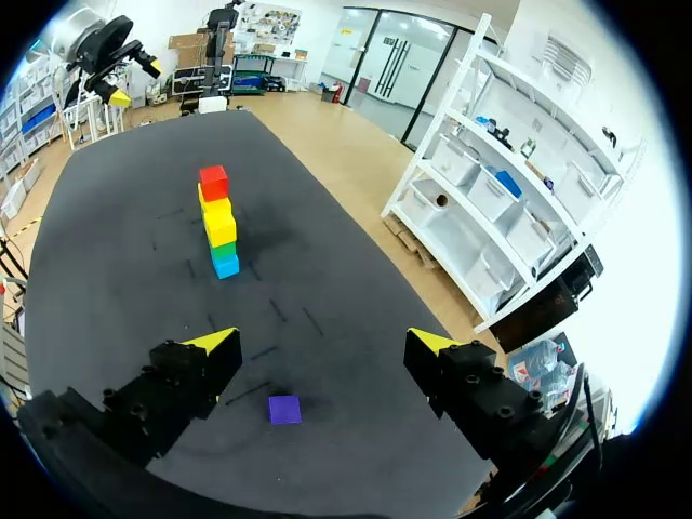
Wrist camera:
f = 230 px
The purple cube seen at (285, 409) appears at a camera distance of 18.2 cm.
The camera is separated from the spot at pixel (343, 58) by 288.0 cm.
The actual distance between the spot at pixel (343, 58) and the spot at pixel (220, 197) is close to 420.6 cm.
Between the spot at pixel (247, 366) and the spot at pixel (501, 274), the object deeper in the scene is the spot at pixel (501, 274).
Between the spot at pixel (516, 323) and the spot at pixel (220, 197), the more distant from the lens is the spot at pixel (516, 323).
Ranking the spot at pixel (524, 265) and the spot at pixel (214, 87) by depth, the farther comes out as the spot at pixel (214, 87).
